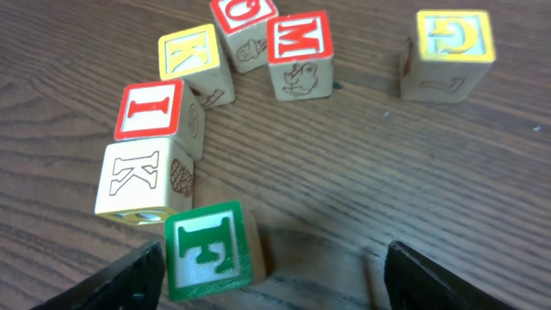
To move the pale block @ <146, 180> toward the middle of the image, do I slide it left or right? Answer in JSON.
Answer: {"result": "right"}
When shrinking the frame from the right edge only, which survives the crop longest, the pale block @ <146, 180> or the red-and-white block @ <299, 31>? Answer in JSON.
Answer: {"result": "the pale block"}
To tow the red-and-white block @ <299, 31> over to the pale wooden letter cube @ <448, 56>, which way should the robot drag it, right or left? Answer in JSON.
Answer: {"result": "right"}
If an object at the centre and the pale wooden letter cube @ <448, 56> were listed from left to right, would the pale wooden letter cube @ <448, 56> be listed before or after the centre object? Answer in JSON.
Answer: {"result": "after"}
